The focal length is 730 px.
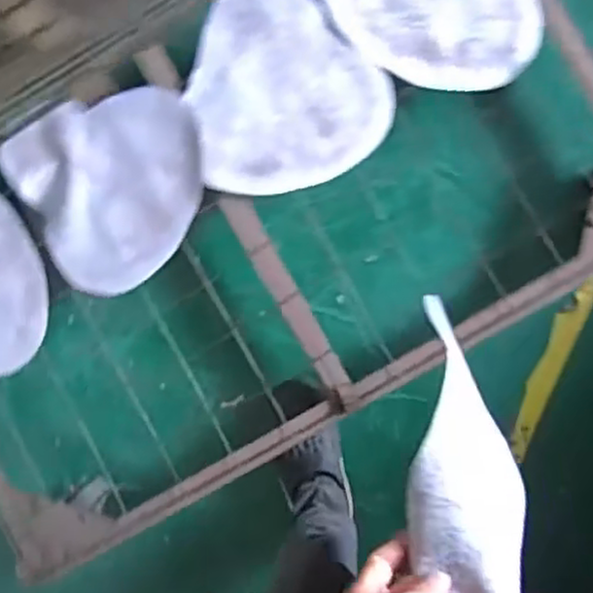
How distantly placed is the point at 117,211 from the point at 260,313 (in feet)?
1.017

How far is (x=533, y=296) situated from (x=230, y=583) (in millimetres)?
715

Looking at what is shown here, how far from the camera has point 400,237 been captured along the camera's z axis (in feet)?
4.126

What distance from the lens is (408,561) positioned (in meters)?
0.539

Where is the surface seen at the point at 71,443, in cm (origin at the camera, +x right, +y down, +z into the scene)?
(-40.0, 26.1, 128.2)

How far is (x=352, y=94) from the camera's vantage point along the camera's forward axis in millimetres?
1163

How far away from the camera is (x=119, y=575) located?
131.2 cm

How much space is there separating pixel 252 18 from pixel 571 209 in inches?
24.14

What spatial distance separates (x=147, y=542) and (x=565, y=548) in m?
0.725

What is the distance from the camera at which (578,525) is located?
1.227 m

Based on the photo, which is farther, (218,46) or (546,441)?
(546,441)

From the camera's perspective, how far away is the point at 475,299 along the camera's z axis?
1.135 metres

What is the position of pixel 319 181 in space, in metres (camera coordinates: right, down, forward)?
(0.036, -0.184, 1.164)

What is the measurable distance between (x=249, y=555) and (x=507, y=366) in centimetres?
55.3

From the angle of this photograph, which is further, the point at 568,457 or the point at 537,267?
the point at 568,457

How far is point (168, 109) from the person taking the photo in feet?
3.845

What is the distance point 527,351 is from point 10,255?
894 millimetres

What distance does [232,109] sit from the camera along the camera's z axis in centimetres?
116.7

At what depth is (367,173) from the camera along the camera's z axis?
1187 mm

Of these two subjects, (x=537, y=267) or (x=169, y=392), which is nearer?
(x=537, y=267)

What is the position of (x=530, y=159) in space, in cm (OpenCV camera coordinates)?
(40.1, -23.4, 125.4)
